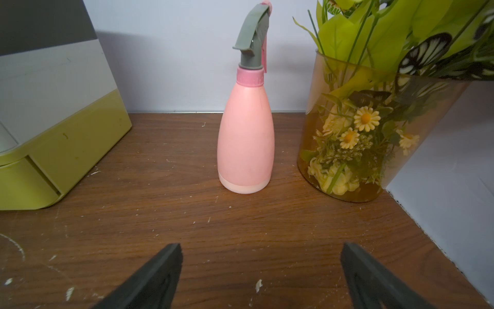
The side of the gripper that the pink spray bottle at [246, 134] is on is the left.
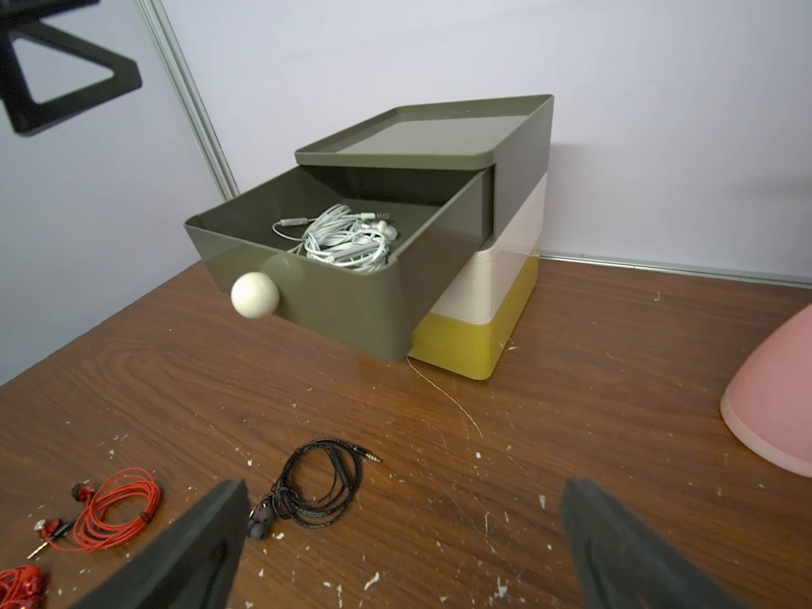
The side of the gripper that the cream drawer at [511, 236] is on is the right.
